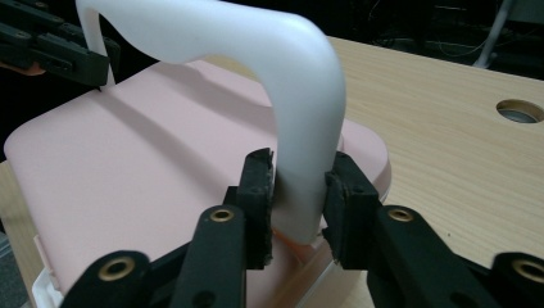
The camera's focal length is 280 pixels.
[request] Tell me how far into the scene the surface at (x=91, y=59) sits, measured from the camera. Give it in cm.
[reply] approximately 19.4 cm
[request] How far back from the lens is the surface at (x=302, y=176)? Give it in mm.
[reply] approximately 88 mm
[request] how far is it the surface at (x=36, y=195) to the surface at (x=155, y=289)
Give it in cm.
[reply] approximately 14.7 cm
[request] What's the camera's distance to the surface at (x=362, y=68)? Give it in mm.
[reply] approximately 467 mm
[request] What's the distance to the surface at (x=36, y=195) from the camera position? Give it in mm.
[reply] approximately 160 mm
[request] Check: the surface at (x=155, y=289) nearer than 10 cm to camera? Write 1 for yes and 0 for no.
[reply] 1
